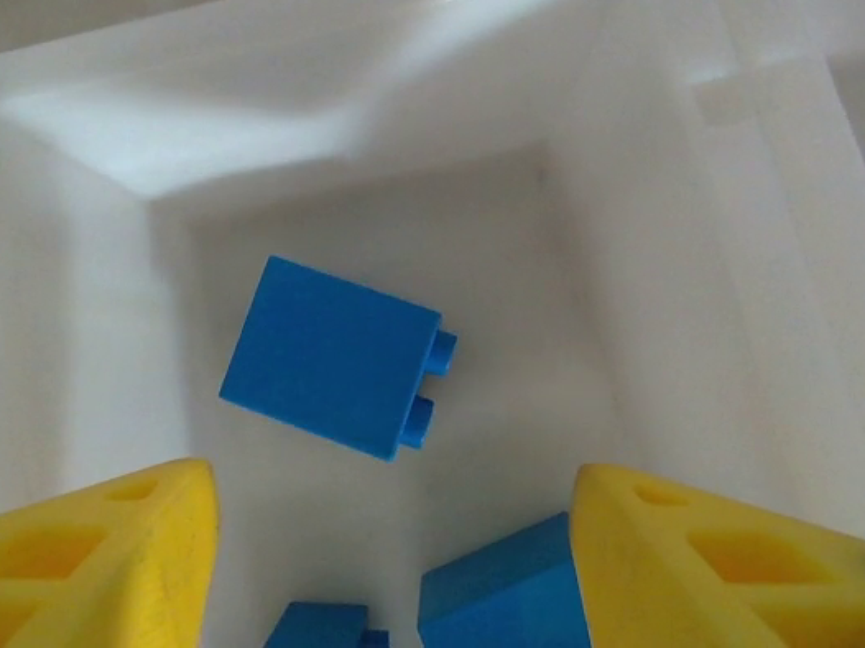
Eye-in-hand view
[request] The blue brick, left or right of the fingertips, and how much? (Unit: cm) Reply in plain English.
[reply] Looks like 1.4 centimetres left.
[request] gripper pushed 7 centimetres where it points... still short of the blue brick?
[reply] No
